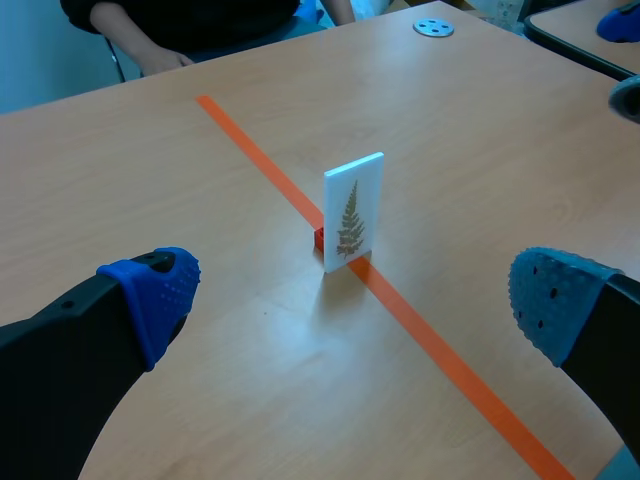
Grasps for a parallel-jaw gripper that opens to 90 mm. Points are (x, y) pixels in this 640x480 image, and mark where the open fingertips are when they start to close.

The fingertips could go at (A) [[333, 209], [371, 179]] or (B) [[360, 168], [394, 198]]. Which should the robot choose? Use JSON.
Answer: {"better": "B", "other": "too_narrow"}

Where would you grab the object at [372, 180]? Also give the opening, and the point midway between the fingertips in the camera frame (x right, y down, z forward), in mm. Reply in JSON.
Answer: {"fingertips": [[317, 213], [386, 178]], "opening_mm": 73, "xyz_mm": [25, -43, 320]}

